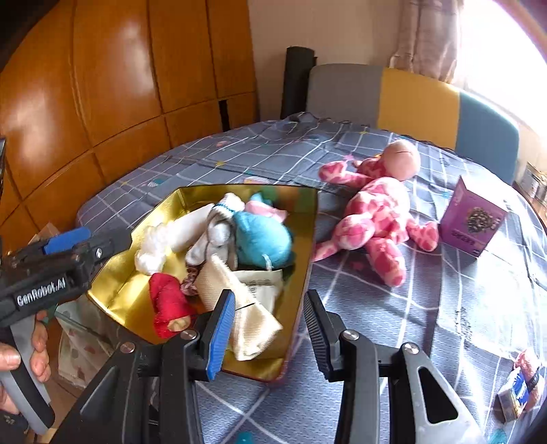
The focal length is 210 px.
(1) If the left and right halves of the photo were swapped, would the fuzzy red sock near (173,312) end up in the right half?
Solution: yes
(2) Viewing this photo the right way up, on which side of the pink spotted plush giraffe does the fuzzy red sock near (173,312) appear: left or right?
Solution: left
(3) If I nudge the blue plush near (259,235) away from the pink spotted plush giraffe, which way does it travel in the photo, left or right?
Solution: left
